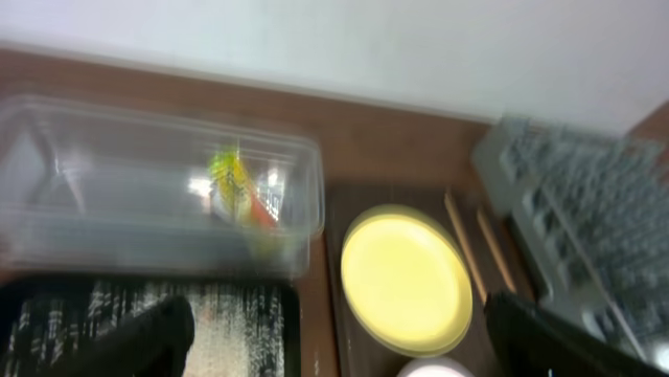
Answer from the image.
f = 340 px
> quick check: the spot at (x=82, y=58) or the spot at (x=66, y=190) closer to cam? Reply in plain English.
The spot at (x=66, y=190) is closer.
> quick check: the spot at (x=95, y=78) or the spot at (x=364, y=300) closer to cam? Reply in plain English.
The spot at (x=364, y=300) is closer.
> quick check: the spot at (x=583, y=89) or the spot at (x=514, y=172) closer to cam? Reply in plain English.
The spot at (x=514, y=172) is closer.
> Tell me the distance between the camera and the spot at (x=405, y=44). In centimetres, please. Reply in plain English.
It's roughly 59.6 cm from the lens.
